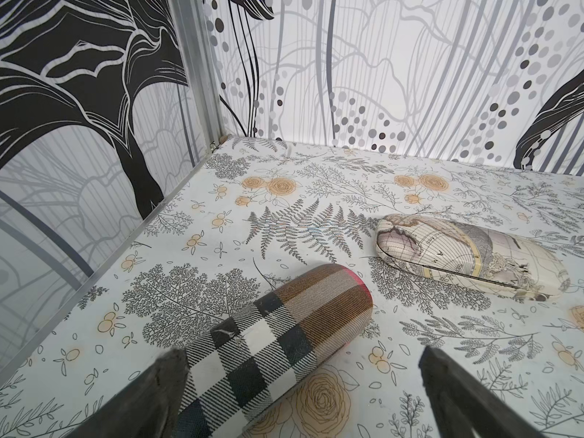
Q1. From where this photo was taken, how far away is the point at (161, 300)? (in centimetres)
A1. 21.9 cm or so.

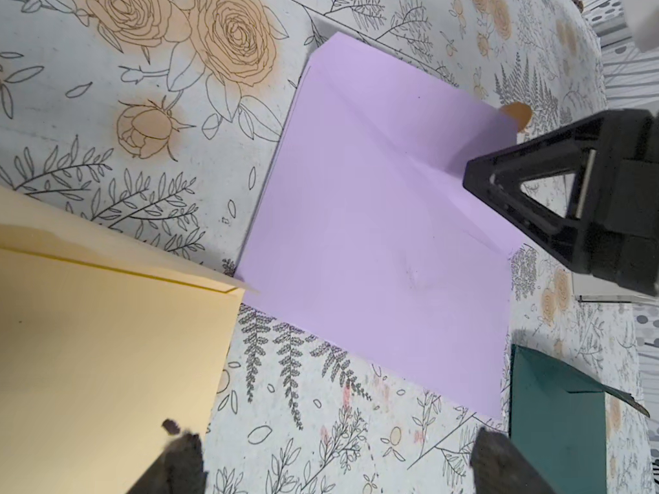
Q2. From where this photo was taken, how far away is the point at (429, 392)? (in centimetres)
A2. 25.0 cm or so.

